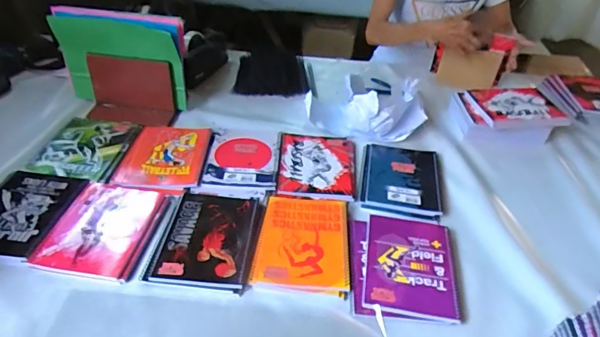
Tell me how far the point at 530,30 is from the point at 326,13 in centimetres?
119.6

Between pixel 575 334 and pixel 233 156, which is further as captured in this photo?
pixel 233 156

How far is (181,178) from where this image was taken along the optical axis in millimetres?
832

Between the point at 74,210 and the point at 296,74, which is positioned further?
the point at 296,74

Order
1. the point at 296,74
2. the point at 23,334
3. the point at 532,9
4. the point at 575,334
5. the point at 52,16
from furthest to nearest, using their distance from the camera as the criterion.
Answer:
the point at 532,9
the point at 296,74
the point at 52,16
the point at 23,334
the point at 575,334

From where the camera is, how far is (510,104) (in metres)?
1.018

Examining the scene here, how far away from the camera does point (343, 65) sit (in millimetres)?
1303

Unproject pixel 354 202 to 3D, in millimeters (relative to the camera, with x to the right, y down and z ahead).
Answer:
(106, 67, 826)

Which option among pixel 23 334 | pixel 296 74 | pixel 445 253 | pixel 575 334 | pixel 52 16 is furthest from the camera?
pixel 296 74

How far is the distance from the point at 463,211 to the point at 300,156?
14.18 inches

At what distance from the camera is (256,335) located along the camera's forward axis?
0.615 meters

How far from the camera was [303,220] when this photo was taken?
2.539 ft

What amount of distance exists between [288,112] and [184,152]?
29.2 cm

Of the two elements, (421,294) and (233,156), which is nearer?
(421,294)

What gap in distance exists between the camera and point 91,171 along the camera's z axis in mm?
832

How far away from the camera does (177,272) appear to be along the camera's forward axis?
0.663 metres

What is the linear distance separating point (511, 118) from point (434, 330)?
1.942 feet

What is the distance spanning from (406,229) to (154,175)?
1.640 feet

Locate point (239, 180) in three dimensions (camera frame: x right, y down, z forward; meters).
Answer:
(-0.120, 0.025, 0.843)

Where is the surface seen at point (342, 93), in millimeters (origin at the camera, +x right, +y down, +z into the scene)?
(106, -186, 1044)

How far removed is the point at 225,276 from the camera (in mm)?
668

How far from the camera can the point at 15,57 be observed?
1100 mm

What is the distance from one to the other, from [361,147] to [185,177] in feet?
1.304
